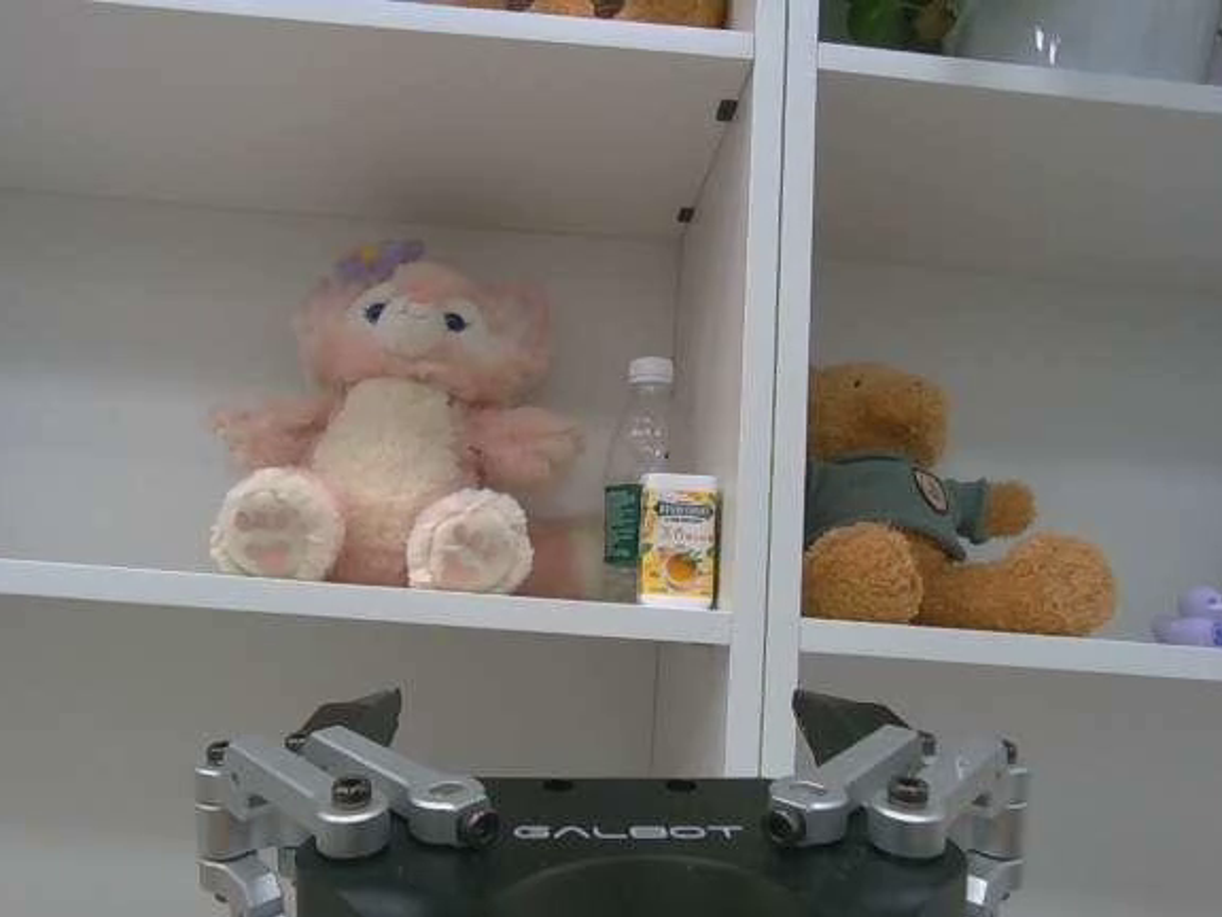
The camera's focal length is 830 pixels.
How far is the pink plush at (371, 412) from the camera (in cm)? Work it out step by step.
Actual size ~ 21.3 cm
Edges: (260, 407), (571, 423)
Size in pixels = sqrt((571 - 260)**2 + (423 - 407)**2) = 311 px
Depth = focal length * actual size / size in pixels = 830 * 21.3 / 311 = 56.8 cm
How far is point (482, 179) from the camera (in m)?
0.640
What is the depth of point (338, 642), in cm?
66.6
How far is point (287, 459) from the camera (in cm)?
55.9
